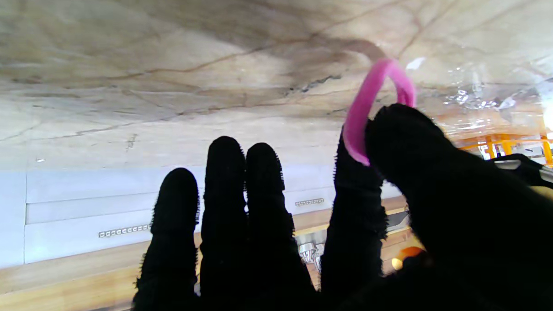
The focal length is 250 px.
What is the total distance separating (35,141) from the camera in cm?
18.6

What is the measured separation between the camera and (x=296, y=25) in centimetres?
8.0

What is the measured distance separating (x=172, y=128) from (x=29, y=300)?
33.5 cm

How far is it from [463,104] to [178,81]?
200 mm

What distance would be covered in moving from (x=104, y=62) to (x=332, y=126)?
0.565 ft

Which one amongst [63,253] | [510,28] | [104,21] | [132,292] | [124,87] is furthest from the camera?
[132,292]

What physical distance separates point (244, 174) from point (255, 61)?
50mm

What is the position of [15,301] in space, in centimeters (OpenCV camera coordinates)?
(-32.3, 18.1, 29.9)

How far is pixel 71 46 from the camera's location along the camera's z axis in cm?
7.9

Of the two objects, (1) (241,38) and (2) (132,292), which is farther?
(2) (132,292)

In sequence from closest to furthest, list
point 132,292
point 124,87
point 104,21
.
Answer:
point 104,21 → point 124,87 → point 132,292

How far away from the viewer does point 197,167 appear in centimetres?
42.3

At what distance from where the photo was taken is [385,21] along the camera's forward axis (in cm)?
8.2

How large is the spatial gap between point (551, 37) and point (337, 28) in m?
0.09

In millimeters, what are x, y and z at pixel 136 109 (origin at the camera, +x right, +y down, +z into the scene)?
(-78, -26, 139)

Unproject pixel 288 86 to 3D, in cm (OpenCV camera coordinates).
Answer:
(0.6, -3.5, 12.7)

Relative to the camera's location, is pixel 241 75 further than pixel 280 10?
Yes

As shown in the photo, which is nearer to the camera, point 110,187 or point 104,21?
point 104,21

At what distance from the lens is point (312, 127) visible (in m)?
0.21

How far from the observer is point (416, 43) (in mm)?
97

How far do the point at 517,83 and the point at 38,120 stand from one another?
287mm

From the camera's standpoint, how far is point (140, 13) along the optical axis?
0.07m

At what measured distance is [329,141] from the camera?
0.967ft
